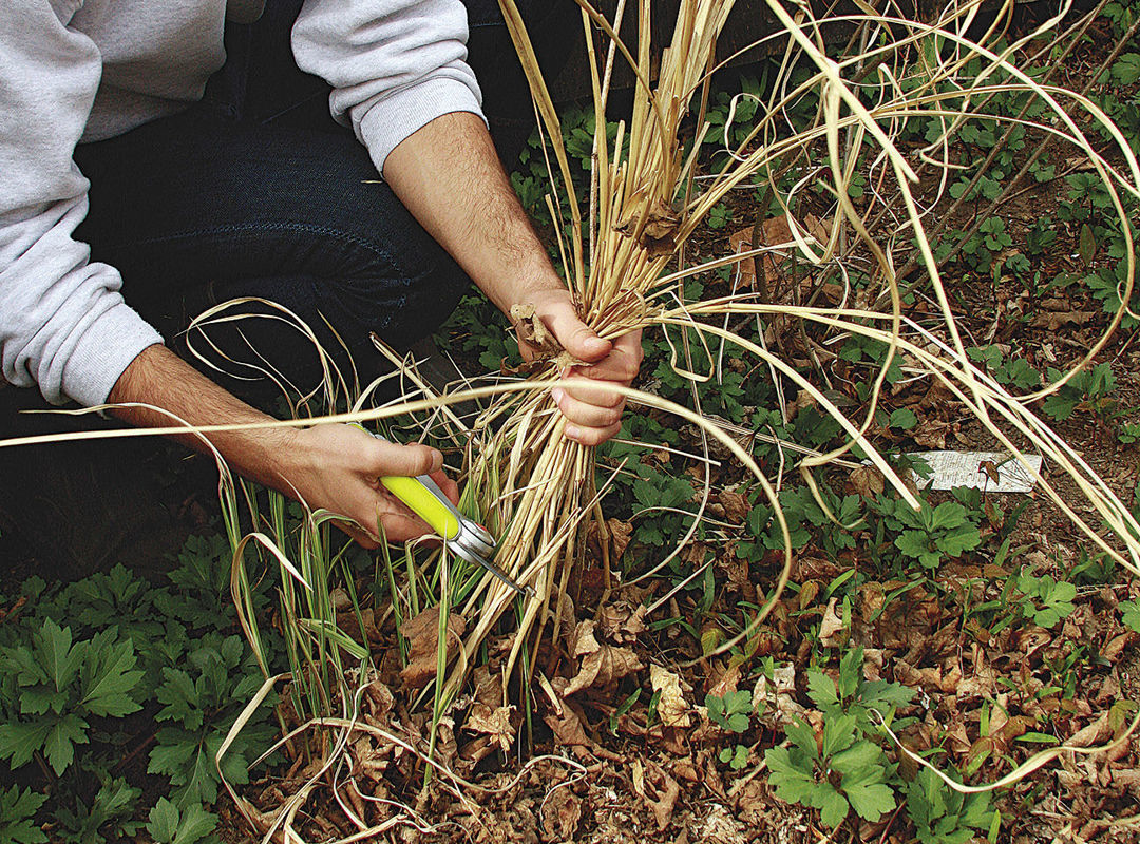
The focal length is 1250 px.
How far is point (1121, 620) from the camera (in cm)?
98.2
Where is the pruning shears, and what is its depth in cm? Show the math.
Position in the image: (450, 523)
Opposite edges: (368, 432), (532, 596)
Size in the image = √((532 − 368)² + (596 − 432)²) = 232 px
Real size ≈ 15.8 cm
Distance = focal length × real size ÷ size in the image = 1250 × 15.8 ÷ 232 = 85.1 cm
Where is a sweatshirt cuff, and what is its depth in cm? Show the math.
Position in the image: (413, 114)
Opposite edges: (361, 140), (468, 85)
Size in the image = √((468 − 361)² + (140 − 85)²) = 120 px
Real size ≈ 9.6 cm
Distance = focal length × real size ÷ size in the image = 1250 × 9.6 ÷ 120 = 100.0 cm
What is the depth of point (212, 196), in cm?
100.7
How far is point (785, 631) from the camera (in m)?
0.953
